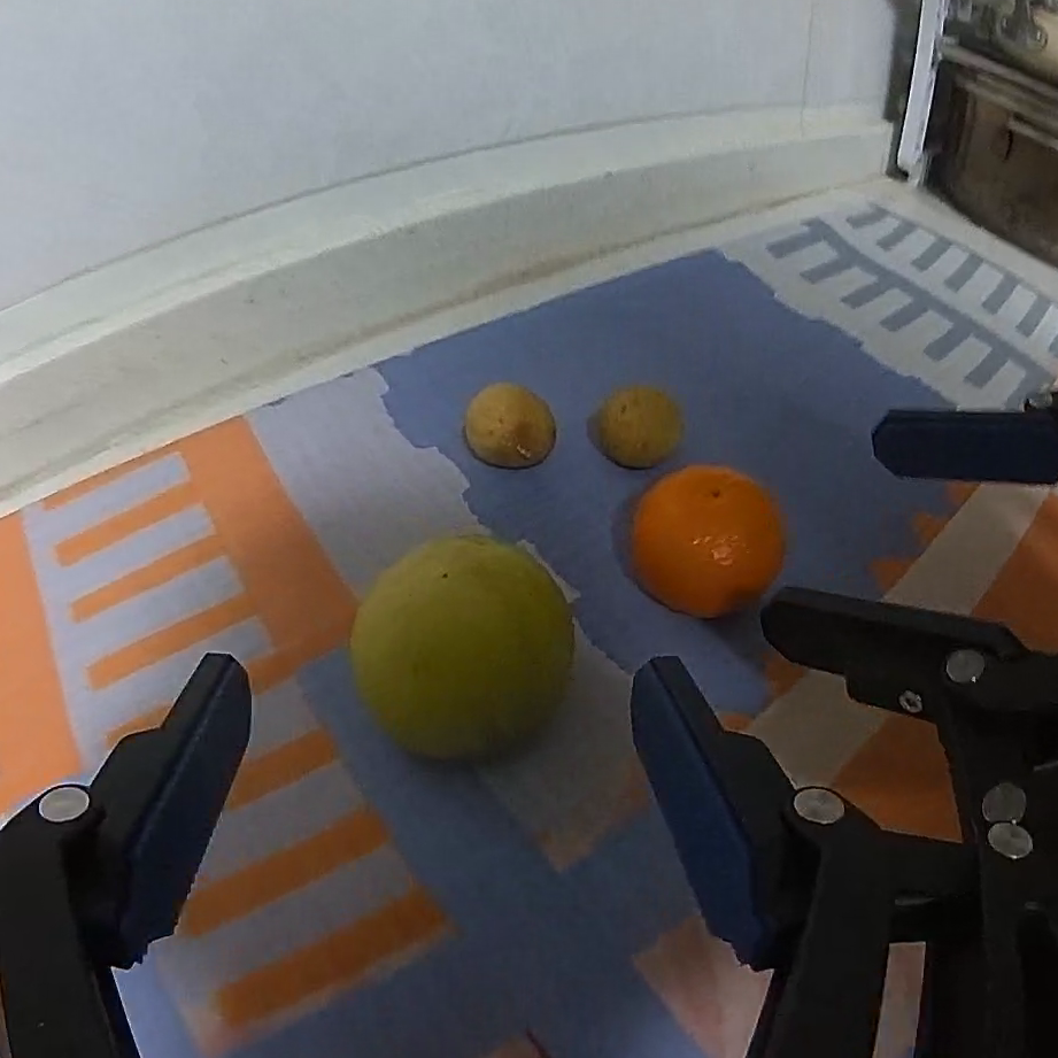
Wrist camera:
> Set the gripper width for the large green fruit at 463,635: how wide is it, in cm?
4.6 centimeters wide.
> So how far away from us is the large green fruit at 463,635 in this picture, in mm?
Its depth is about 134 millimeters.
